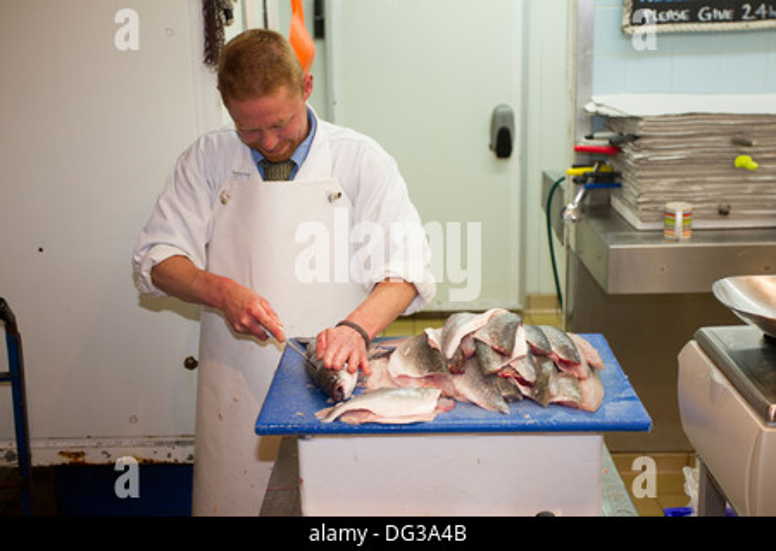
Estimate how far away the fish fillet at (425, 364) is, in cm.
192.4
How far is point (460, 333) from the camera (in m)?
1.93
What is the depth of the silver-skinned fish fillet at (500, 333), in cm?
189.6
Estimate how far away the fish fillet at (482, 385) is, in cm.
180.7
